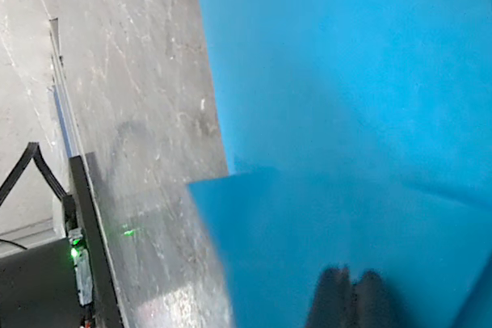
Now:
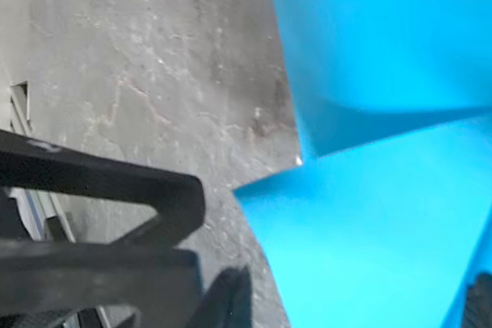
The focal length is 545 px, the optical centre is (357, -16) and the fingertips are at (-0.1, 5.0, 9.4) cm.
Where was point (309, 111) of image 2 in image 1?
[232, 122]
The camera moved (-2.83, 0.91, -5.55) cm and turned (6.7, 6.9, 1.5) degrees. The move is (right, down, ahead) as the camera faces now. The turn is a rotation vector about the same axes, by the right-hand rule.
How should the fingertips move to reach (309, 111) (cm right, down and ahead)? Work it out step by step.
Same point in image 1: (232, 122)
Lens distortion: small
Without the rotation = (232, 122) rotated by (-6.7, -6.9, -1.5) degrees = (159, 203)
Shift in x = 159 - 309 = -150 px
Pixels from centre = 159 - 357 = -198 px
Depth = (focal length · move right - pixels from centre · move ahead) / shift = (545 · (-2.83) - (-198) · (-5.55)) / (-150) = (-1542.35 - 1098.9) / (-150) = -2641.25 / (-150) = 17.6 cm
Right of the camera ≈ -1.6 cm
Down from the camera ≈ 3.8 cm
Offset = (right, down, depth) - fingertips = (-1.6, 3.8, 17.6) - (-0.1, 5.0, 9.4) = (-1.5, -1.2, 8.2) cm
Between the fingers? no
